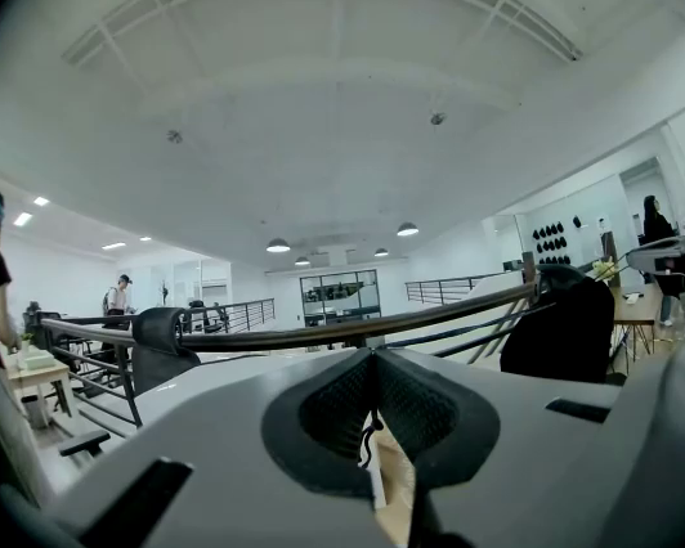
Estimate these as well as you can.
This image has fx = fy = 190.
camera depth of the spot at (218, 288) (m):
5.1
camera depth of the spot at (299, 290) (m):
7.3
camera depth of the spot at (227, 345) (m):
0.8
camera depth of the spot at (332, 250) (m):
6.4
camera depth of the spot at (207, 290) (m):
5.0
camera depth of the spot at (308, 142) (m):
2.6
